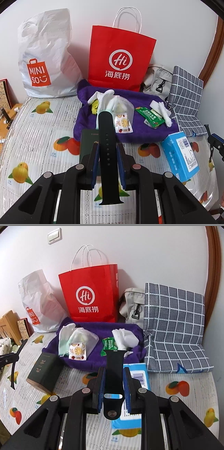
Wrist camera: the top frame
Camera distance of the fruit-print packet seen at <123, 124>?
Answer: Roughly 319 mm.
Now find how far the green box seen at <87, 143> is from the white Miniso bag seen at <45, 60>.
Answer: About 257 mm apart.
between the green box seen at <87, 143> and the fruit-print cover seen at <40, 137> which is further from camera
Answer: The fruit-print cover is the more distant one.
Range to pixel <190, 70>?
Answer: Depth: 507 mm.
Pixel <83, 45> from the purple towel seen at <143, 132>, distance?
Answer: Looks like 425 mm.
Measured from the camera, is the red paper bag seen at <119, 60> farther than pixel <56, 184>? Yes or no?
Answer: yes
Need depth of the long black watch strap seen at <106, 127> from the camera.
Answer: The depth is 137 mm.
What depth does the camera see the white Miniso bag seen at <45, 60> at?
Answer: About 232 mm from the camera.
